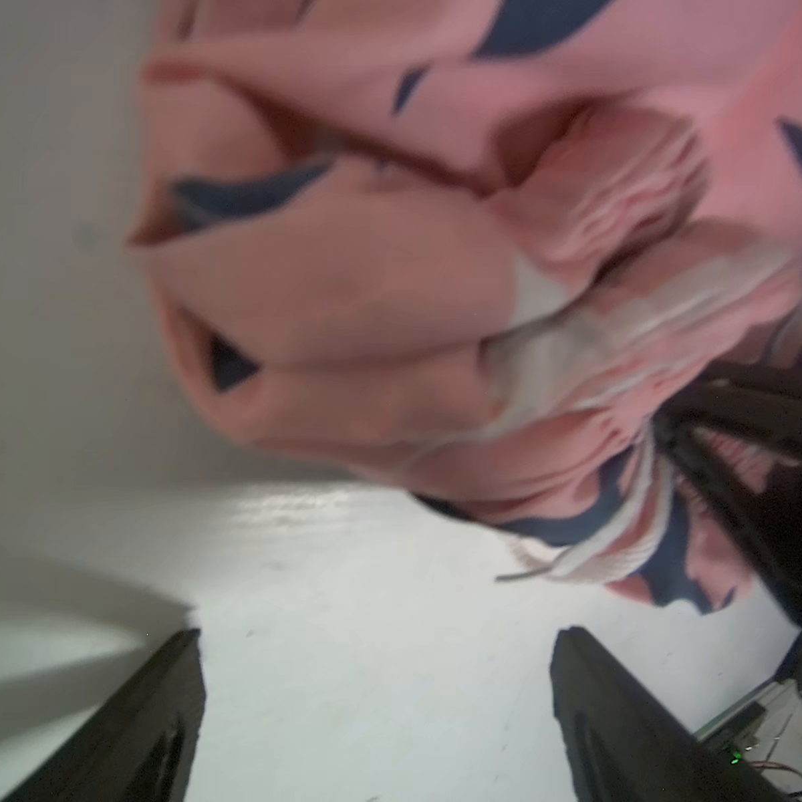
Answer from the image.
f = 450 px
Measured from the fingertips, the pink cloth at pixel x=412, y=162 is 87 millimeters away.
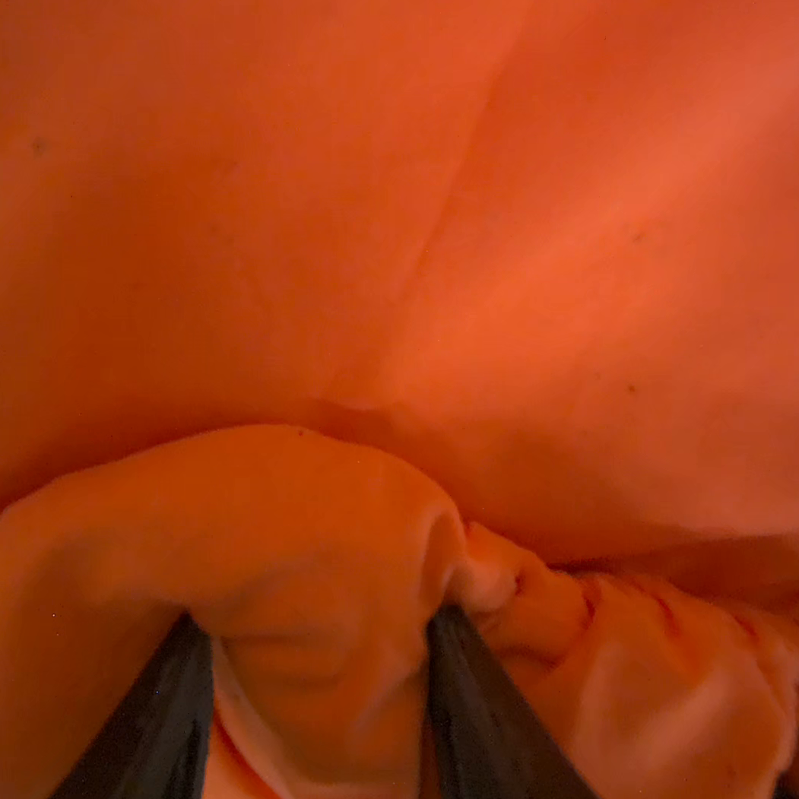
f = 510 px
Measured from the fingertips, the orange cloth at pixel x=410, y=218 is 72 millimeters away.
